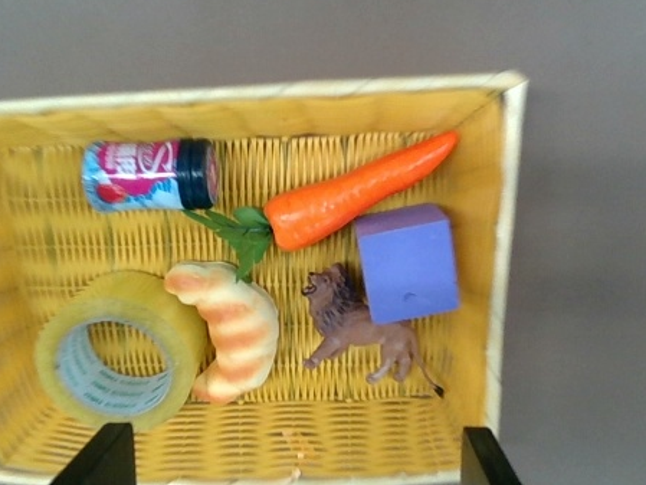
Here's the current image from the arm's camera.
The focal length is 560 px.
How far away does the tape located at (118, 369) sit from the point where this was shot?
Somewhere near 45.7 cm.
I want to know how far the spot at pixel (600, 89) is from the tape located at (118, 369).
About 42.3 cm, straight-line.
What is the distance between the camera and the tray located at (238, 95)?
The depth is 32.3 cm.
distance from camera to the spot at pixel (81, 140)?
Its depth is about 38.3 cm.
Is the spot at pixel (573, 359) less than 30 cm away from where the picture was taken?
No
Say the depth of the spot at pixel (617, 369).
Roughly 44.8 cm.
